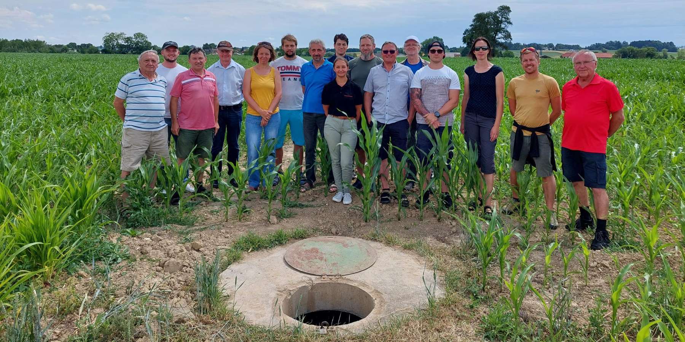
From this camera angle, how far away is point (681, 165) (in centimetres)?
521

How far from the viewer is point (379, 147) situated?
4773 millimetres

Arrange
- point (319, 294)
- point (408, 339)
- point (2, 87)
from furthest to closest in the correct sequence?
1. point (2, 87)
2. point (319, 294)
3. point (408, 339)

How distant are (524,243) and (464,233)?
1.02 m

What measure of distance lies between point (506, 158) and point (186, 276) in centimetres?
387

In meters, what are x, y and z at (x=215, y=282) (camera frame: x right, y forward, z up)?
(-0.82, 2.99, -0.72)

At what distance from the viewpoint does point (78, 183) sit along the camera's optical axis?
12.3ft

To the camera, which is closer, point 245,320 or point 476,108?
point 245,320

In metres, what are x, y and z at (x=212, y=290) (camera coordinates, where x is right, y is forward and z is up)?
(-0.83, 2.95, -0.77)

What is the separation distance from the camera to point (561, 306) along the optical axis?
2.75m

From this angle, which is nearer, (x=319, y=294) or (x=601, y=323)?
(x=601, y=323)

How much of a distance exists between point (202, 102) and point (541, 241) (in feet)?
11.8

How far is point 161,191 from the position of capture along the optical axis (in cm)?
472

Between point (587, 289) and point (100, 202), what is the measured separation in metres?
3.74

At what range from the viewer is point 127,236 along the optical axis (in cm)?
395

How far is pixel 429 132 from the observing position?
4.77m

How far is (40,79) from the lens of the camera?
1426 centimetres

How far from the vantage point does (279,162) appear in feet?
19.2

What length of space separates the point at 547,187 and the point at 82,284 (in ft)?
13.0

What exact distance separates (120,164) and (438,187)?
10.8ft

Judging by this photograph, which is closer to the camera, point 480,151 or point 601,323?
point 601,323

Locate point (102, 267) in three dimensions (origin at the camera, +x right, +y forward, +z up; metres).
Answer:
(-1.77, 3.39, -0.71)

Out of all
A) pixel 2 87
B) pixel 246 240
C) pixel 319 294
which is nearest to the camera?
pixel 319 294
